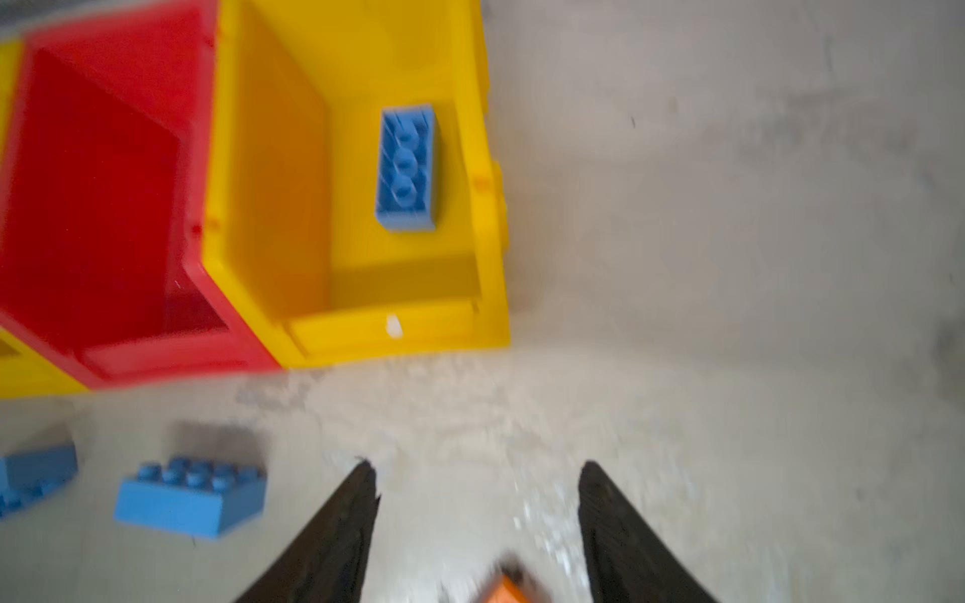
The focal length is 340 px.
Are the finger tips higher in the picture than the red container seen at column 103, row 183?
Nope.
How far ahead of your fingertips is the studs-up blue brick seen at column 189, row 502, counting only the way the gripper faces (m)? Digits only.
0.051
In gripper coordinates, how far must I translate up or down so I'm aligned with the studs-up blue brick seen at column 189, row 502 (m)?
down by 0.082
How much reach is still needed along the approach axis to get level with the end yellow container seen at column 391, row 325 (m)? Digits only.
0.078
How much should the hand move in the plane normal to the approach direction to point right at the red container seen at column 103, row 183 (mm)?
left by 226, then up by 55
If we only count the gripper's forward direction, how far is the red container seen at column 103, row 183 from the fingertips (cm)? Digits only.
14.6
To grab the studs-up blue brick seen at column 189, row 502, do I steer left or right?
left
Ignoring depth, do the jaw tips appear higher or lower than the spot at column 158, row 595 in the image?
Higher.
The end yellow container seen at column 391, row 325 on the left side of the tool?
Yep.
